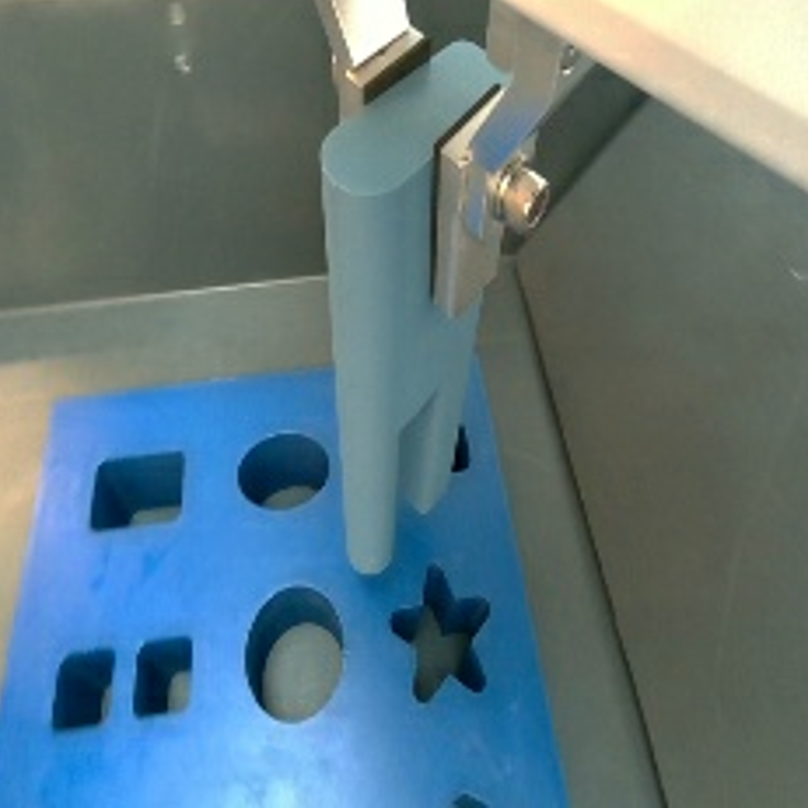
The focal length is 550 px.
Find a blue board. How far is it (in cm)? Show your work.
Location: (113, 613)
Endpoints: (22, 587), (522, 587)
Span in pixels = 522 - 22 = 500 px
Actual span ~ 23.1 cm
Distance from the camera = focal length * actual span / span in pixels = 550 * 23.1 / 500 = 25.4 cm
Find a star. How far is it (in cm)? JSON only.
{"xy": [445, 627], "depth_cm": 28.5}
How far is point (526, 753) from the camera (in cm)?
22.9
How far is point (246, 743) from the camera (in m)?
0.225
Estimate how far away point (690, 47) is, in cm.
6.4
